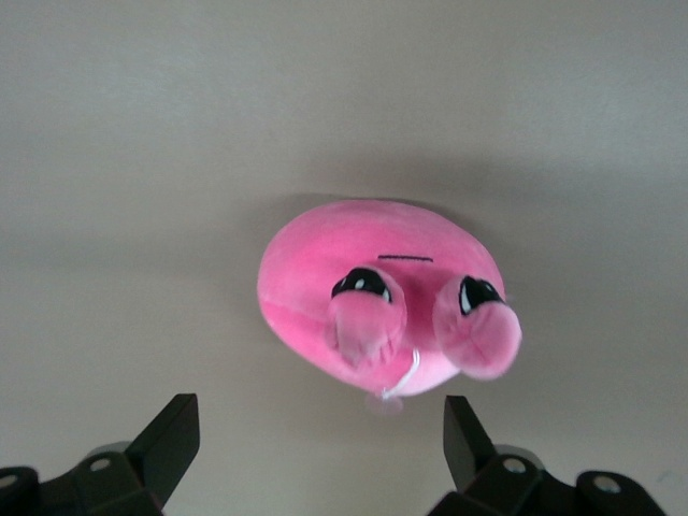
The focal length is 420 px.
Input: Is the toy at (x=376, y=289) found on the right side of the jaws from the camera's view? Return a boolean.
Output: True
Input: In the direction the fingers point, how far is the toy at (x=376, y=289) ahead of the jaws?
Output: 5.7 centimetres
